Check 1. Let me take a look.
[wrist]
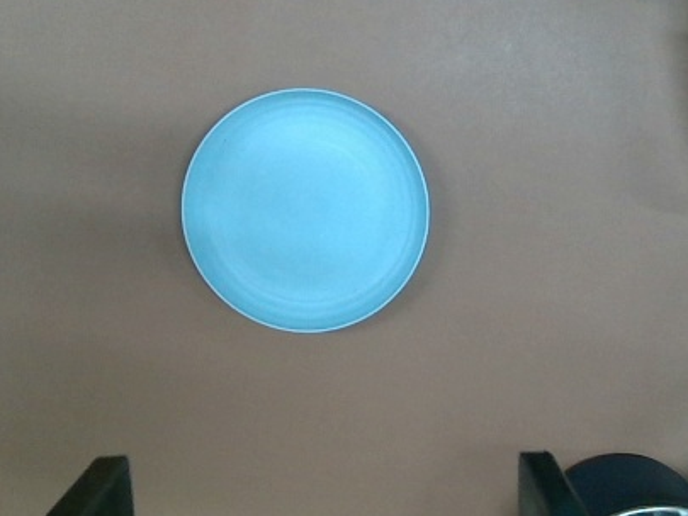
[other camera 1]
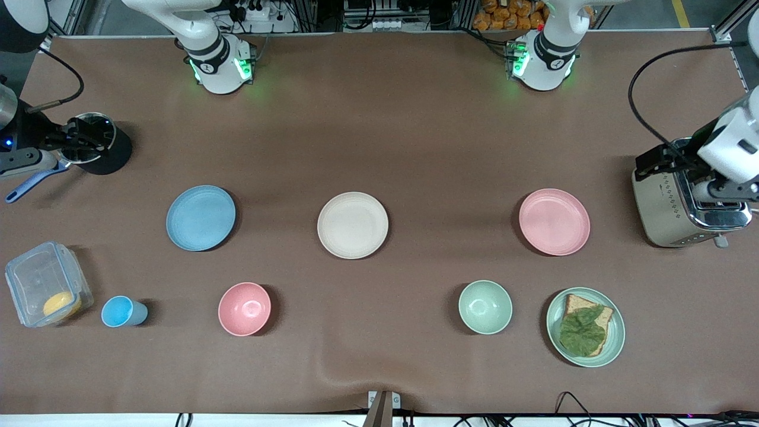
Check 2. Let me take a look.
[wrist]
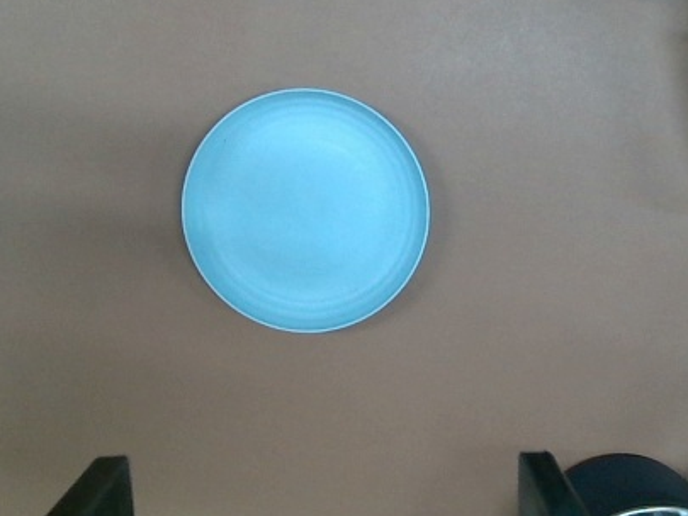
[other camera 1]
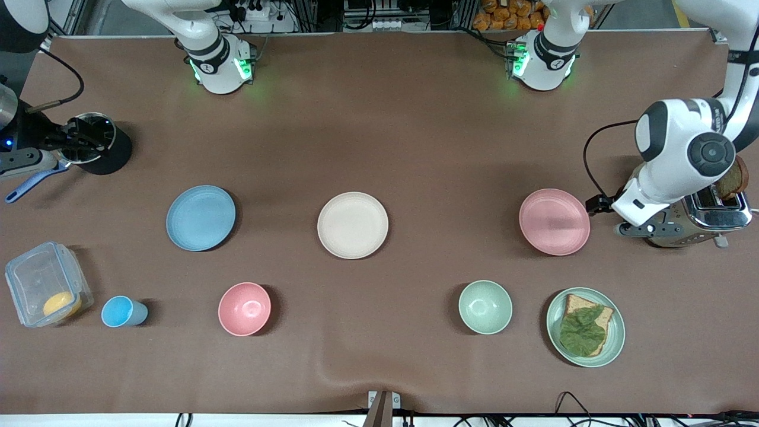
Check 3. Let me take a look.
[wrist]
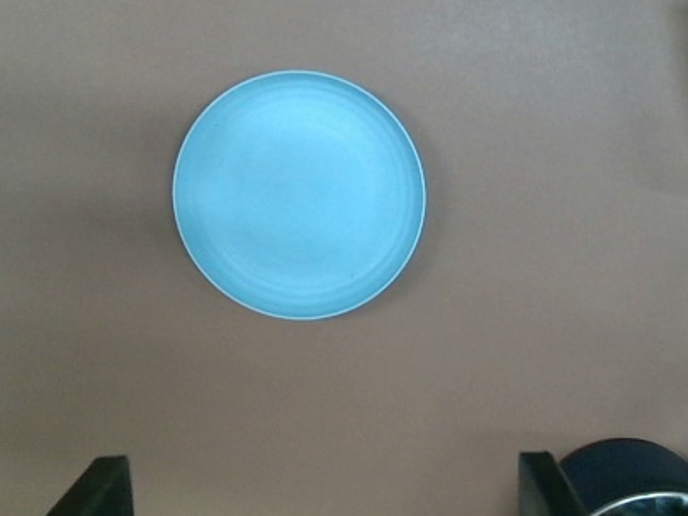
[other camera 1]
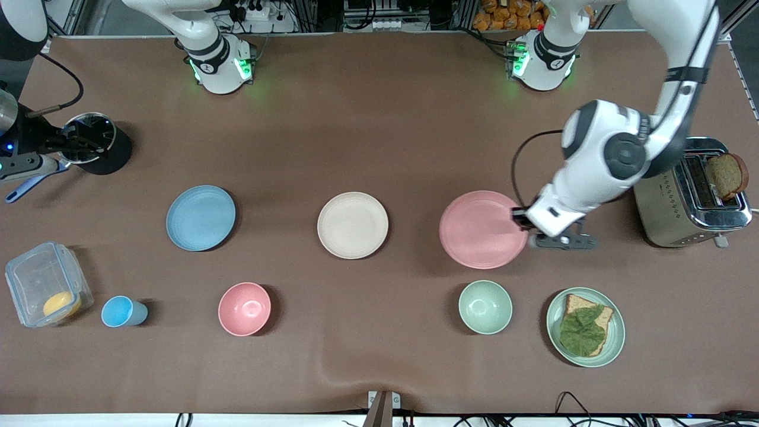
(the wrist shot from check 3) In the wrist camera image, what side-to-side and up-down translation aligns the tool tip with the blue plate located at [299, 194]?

4.4 centimeters left / 4.0 centimeters up

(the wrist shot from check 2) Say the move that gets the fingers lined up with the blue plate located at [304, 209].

4.1 centimeters left / 2.6 centimeters up

